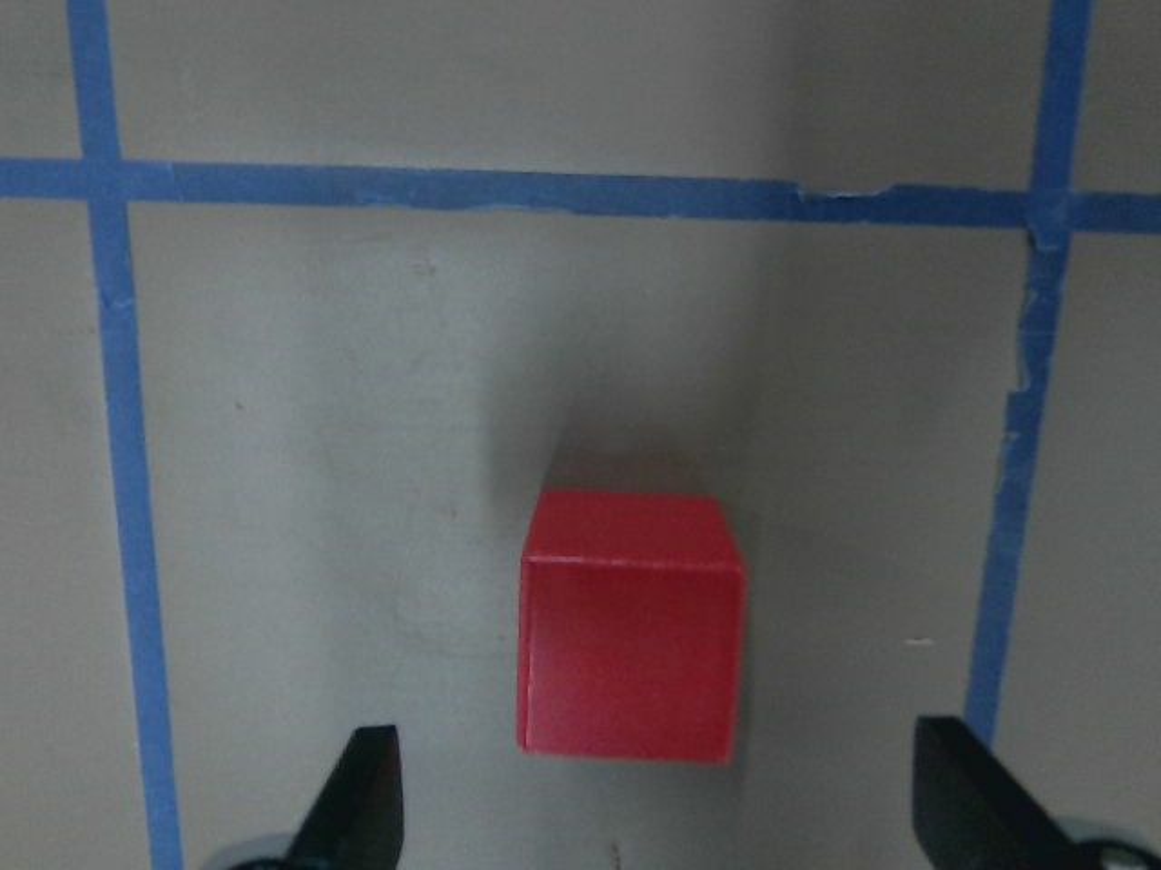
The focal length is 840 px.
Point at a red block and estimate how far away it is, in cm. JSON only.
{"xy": [630, 575], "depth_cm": 17.9}
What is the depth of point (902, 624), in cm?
23.2
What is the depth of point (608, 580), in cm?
18.0
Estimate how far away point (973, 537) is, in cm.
22.6
